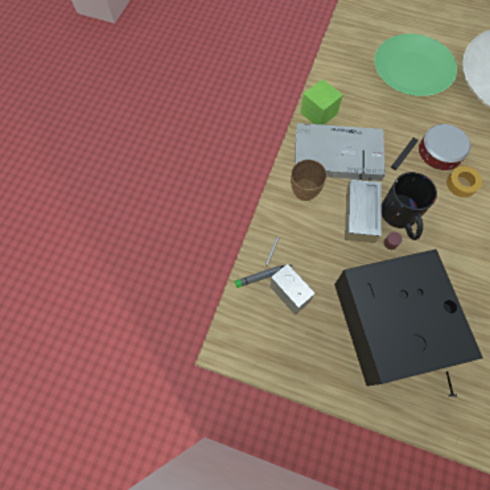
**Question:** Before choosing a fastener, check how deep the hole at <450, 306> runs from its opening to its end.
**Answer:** roughly 20 mm

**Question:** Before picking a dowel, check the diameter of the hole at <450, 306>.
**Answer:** roughly 20 mm

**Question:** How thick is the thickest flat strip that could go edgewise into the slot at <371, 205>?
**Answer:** roughly 19 mm

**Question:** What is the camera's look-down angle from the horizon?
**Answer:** roughly 68°

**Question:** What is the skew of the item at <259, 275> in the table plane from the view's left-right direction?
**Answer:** roughly 19°

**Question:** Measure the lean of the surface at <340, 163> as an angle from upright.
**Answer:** roughly 90°

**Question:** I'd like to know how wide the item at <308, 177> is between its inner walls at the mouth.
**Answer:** roughly 58 mm

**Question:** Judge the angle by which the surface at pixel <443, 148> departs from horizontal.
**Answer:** roughly 1°

